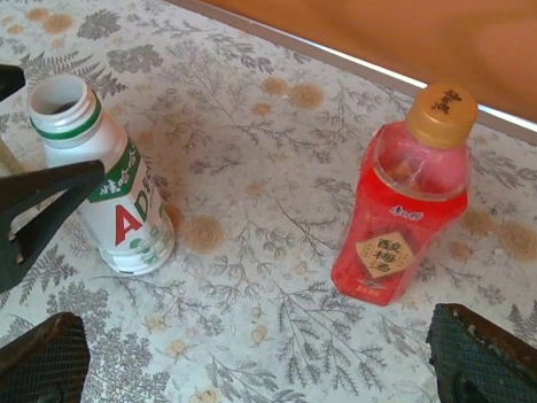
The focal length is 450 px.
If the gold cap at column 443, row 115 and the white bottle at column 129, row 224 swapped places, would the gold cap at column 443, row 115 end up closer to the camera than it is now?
no
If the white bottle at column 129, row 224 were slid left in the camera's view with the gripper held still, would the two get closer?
no
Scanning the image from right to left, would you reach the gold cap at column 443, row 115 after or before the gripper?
before
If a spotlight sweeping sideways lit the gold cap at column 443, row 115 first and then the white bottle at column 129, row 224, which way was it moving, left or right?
left
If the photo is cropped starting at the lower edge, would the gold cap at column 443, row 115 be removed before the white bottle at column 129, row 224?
no
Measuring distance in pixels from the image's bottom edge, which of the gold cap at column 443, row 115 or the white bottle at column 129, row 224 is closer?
the white bottle
